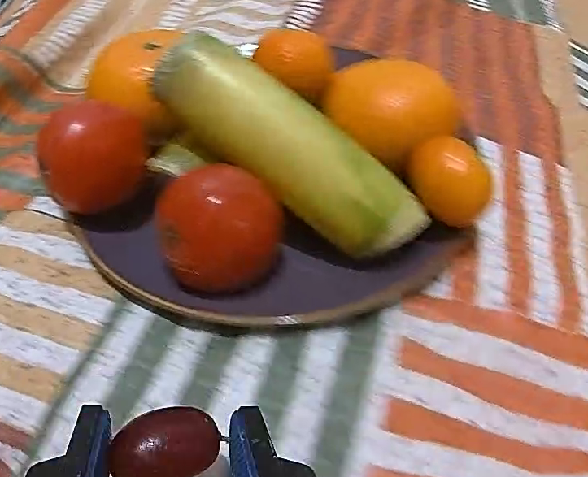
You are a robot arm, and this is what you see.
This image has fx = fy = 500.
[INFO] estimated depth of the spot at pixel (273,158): 179 millimeters
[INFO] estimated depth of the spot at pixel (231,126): 181 millimeters
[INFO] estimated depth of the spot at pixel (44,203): 225 millimeters
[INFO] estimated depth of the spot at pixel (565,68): 325 millimeters
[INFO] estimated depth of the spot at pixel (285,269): 196 millimeters
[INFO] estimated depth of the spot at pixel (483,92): 289 millimeters
